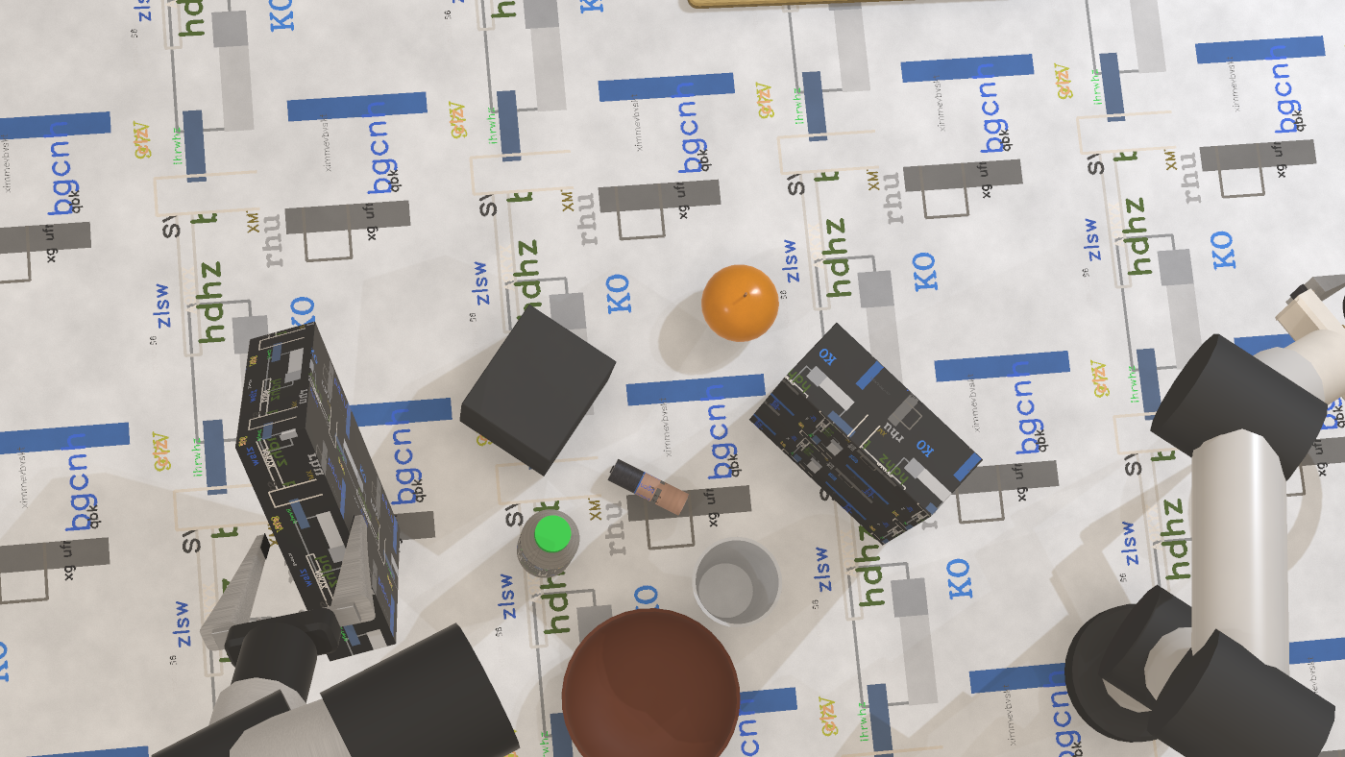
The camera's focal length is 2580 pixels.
In this picture, how far from the camera is the battery at (648,487)?
1) 441 centimetres
2) 115 centimetres
3) 59 centimetres
4) 225 centimetres
4
Compute the depth of the spot at (634,474) in camera coordinates.
1) 160 centimetres
2) 449 centimetres
3) 225 centimetres
4) 318 centimetres
3
the camera and the box at (316,477) less than 500 centimetres apart?
1) No
2) Yes
2
